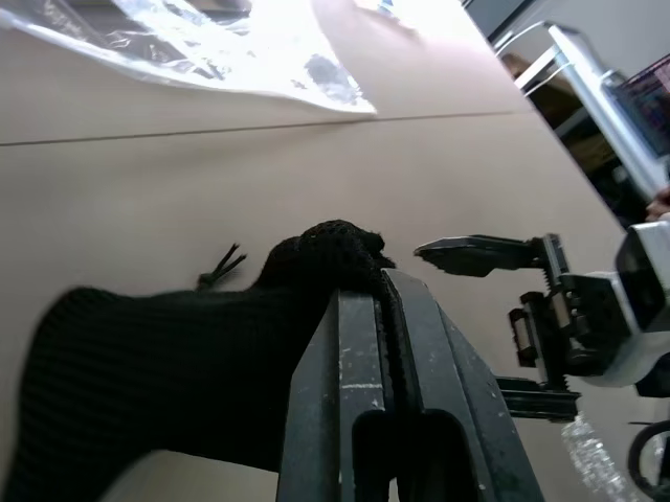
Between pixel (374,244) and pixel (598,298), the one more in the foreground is pixel (374,244).
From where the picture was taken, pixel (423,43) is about 50.2 cm away.
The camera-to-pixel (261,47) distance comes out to 31.0 cm.
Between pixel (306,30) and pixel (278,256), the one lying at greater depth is pixel (306,30).
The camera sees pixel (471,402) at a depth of 6.1 cm.
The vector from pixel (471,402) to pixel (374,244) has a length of 5.0 cm.
